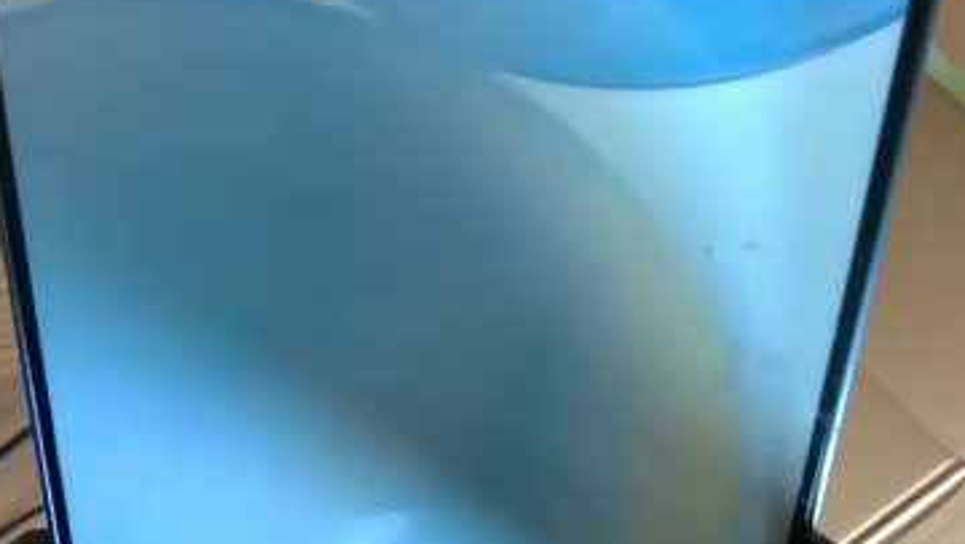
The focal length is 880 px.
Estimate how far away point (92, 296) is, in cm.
8.1
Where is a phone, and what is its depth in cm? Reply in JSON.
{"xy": [446, 60], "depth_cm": 7.3}
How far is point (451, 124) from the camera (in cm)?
7.5
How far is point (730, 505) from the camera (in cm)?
8.6
